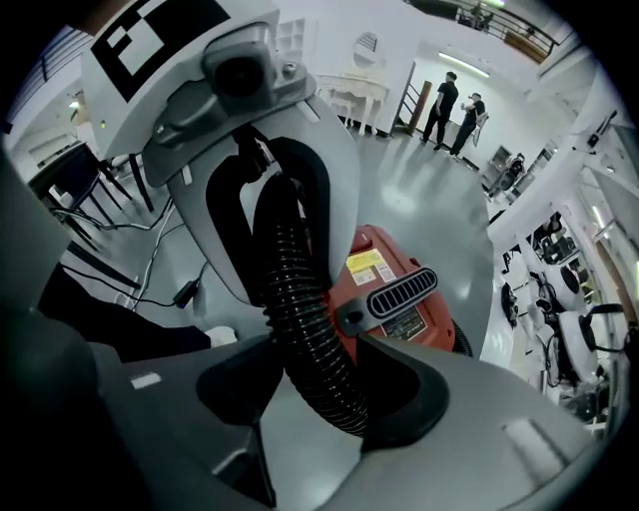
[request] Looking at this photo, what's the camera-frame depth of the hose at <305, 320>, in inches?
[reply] 2.9 inches
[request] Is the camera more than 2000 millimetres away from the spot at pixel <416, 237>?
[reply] no
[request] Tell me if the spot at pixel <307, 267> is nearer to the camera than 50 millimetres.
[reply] no
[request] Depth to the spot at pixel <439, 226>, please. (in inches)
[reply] 36.0 inches
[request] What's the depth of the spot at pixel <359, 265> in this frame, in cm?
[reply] 20.1 centimetres
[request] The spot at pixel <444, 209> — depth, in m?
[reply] 1.047 metres
